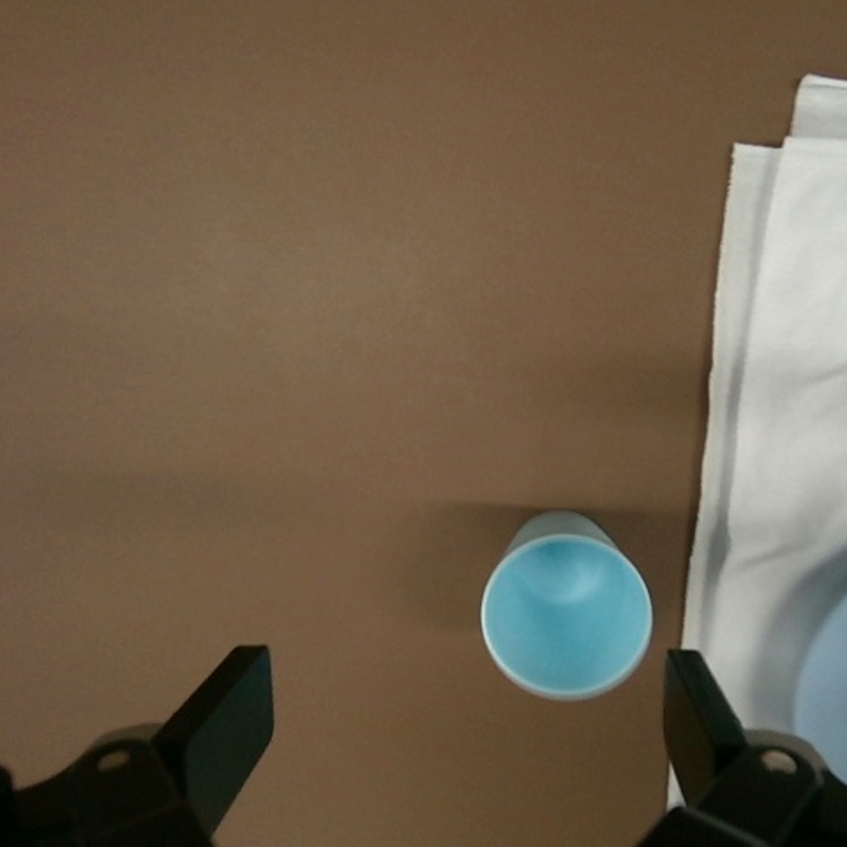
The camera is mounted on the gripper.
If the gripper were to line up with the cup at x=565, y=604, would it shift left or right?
Right
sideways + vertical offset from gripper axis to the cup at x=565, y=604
4.1 cm right, 5.4 cm down
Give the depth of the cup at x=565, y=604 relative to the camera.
38.4 cm
